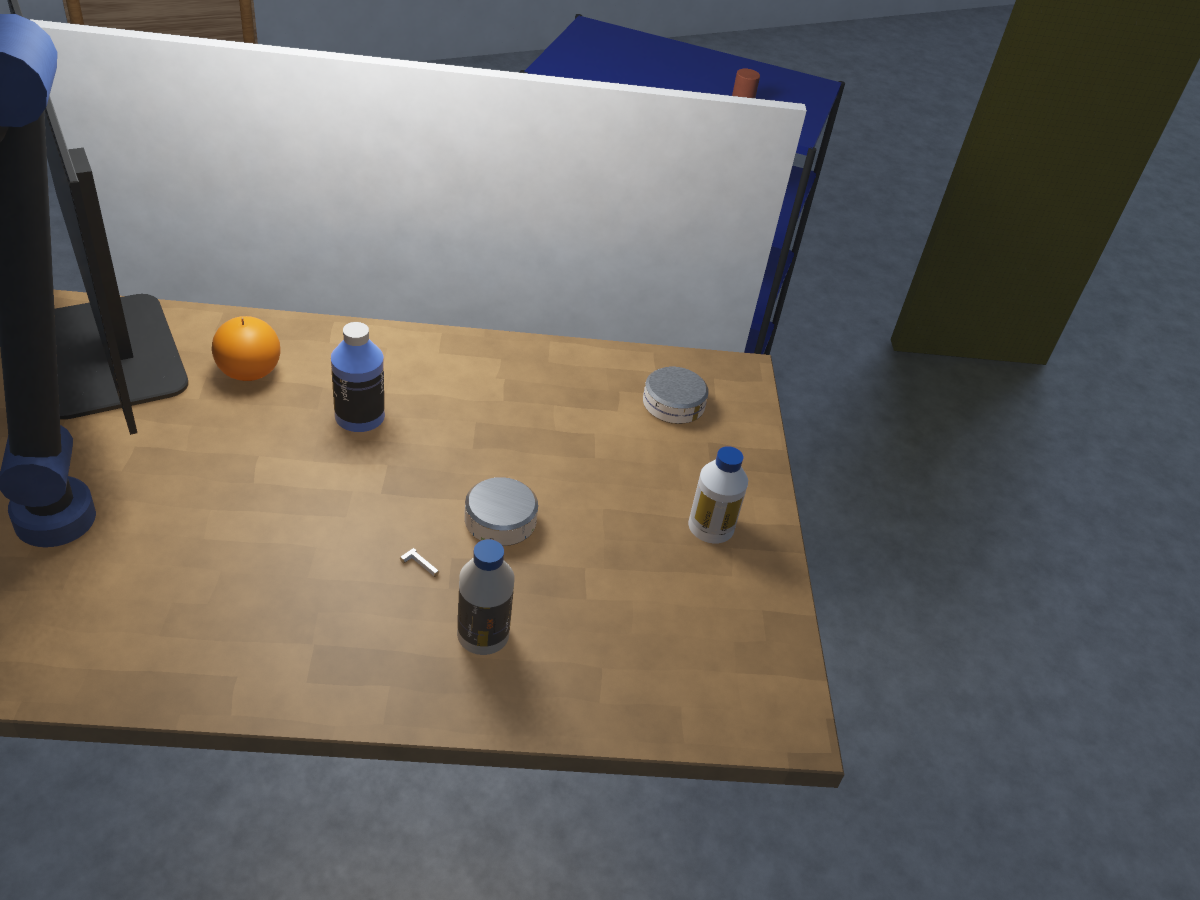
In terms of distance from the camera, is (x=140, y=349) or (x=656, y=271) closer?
(x=140, y=349)

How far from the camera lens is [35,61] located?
2.871 feet

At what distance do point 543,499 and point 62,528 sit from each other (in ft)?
1.749

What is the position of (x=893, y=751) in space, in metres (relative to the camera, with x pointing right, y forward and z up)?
(0.597, 2.262, -0.613)

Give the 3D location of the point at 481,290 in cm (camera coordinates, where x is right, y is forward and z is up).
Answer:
(-18.9, 177.7, 25.5)

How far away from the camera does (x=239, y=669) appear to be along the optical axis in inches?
44.46

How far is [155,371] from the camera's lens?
4.663 feet

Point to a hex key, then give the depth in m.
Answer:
[419,561], 1.250 m

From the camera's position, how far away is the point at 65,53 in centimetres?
150.9

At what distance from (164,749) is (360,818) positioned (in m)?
0.399

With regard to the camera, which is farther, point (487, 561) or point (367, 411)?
point (367, 411)

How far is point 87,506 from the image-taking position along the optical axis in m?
1.220

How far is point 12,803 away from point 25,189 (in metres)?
1.446

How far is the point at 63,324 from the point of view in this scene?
4.813 ft

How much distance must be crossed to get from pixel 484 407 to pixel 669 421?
0.244 meters

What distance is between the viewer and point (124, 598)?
1.176m

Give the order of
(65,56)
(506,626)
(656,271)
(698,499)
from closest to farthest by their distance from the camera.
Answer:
(506,626)
(698,499)
(65,56)
(656,271)

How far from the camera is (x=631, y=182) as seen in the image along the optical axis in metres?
1.643
